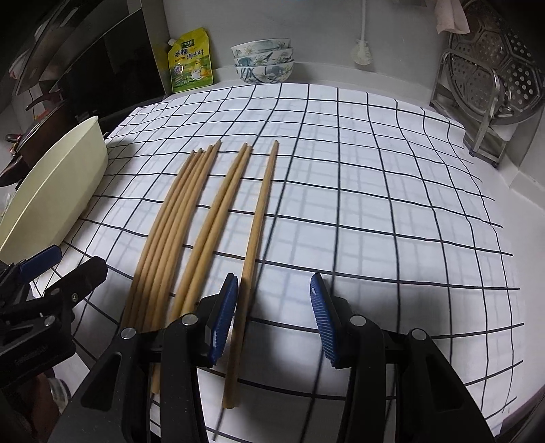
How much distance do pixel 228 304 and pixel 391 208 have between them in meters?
0.147

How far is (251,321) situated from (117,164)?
11.79 inches

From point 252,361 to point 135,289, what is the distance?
100 mm

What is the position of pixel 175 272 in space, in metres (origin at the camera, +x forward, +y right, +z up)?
(0.137, -0.070, -0.028)

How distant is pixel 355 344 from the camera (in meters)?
0.067

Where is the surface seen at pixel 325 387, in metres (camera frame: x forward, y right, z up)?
(0.090, 0.028, -0.085)

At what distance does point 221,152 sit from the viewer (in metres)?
0.213

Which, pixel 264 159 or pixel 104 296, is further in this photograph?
pixel 264 159

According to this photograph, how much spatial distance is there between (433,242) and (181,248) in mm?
200

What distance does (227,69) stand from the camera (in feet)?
1.297

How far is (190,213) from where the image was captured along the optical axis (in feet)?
0.536

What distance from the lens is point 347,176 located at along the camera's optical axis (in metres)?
0.180

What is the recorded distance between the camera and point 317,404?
3.31 inches

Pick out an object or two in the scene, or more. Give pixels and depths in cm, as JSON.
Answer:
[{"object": "checked cloth", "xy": [375, 204], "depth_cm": 16.0}, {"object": "single chopstick", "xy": [259, 218], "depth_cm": 15.6}]

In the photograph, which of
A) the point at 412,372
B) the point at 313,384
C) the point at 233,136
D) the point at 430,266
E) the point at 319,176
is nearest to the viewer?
the point at 412,372

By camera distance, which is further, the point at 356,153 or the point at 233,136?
the point at 233,136

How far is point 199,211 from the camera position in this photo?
167mm

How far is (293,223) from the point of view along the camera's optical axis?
0.508ft
